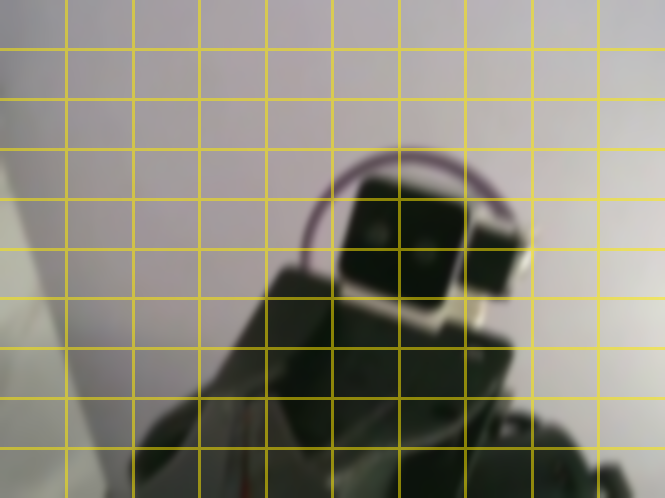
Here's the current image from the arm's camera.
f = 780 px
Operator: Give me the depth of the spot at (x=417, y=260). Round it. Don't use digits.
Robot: Twenty-eight centimetres
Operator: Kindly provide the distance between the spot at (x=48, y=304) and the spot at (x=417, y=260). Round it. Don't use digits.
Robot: Sixty centimetres
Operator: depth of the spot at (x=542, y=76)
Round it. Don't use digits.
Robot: Seventy-five centimetres
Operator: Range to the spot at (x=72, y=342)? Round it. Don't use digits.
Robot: Seventy-eight centimetres
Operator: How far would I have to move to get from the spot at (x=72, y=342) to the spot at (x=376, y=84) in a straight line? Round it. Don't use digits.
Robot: Forty centimetres
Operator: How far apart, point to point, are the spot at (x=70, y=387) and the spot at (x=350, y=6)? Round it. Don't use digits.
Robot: Forty-five centimetres
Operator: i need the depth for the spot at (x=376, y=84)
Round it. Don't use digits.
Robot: Seventy-five centimetres
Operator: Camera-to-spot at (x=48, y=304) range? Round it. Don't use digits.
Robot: Seventy-eight centimetres
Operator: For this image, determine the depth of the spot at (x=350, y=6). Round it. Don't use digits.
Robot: Seventy-five centimetres
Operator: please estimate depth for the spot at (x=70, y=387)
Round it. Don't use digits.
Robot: Seventy-two centimetres
